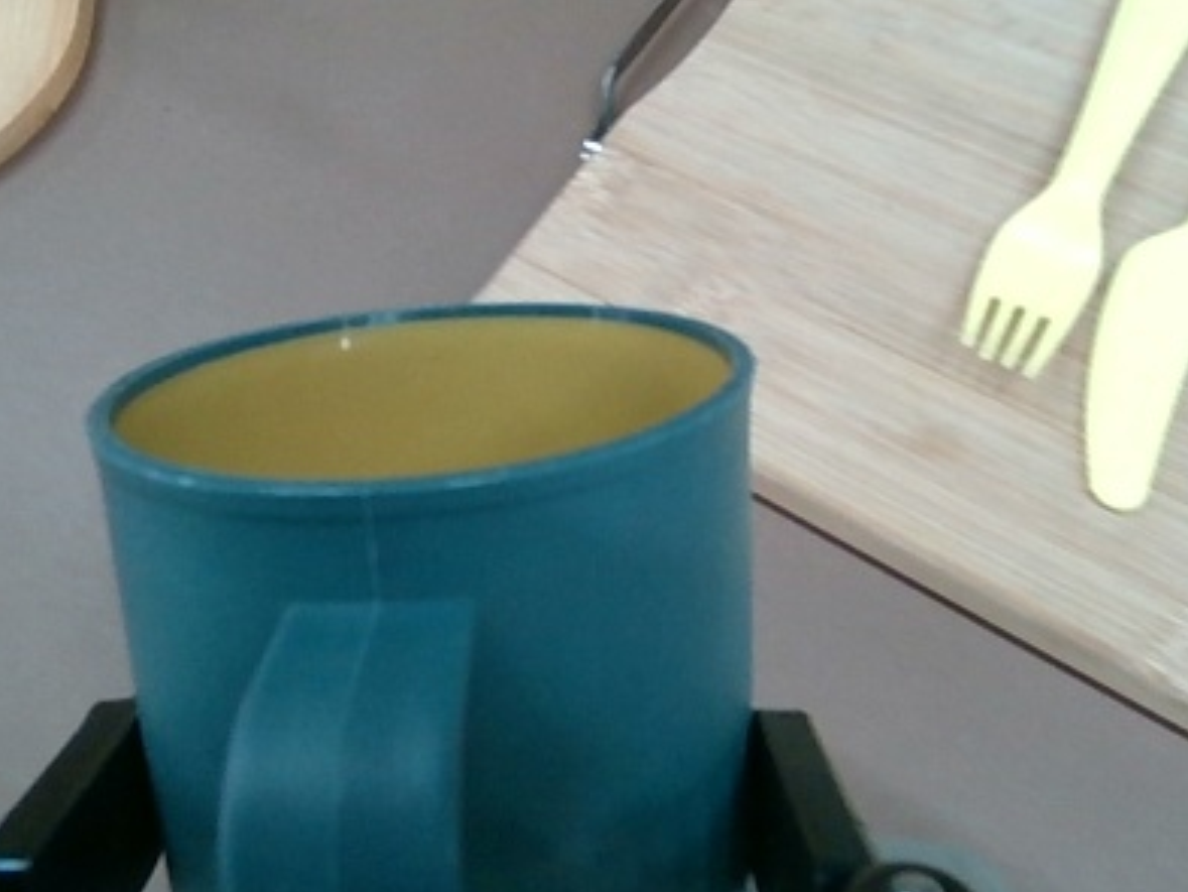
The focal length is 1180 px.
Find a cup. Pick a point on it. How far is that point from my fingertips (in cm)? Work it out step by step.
Where the fingertips would meet: at (453, 791), depth ≈ 16.4 cm
Cup: at (433, 548), depth ≈ 10.9 cm
Forward = object depth - fingertip depth = 10.9 - 16.4 = -5.5 cm
Right of the fingertips ≈ 0.2 cm
Down from the fingertips ≈ -4.4 cm
Distance = sqrt(forward^2 + right^2 + down^2) = sqrt((-5.5)^2 + 0.2^2 + (-4.4)^2) = 7.0 cm
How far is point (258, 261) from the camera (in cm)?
35.3
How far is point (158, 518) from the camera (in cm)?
11.7
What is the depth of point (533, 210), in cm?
34.8
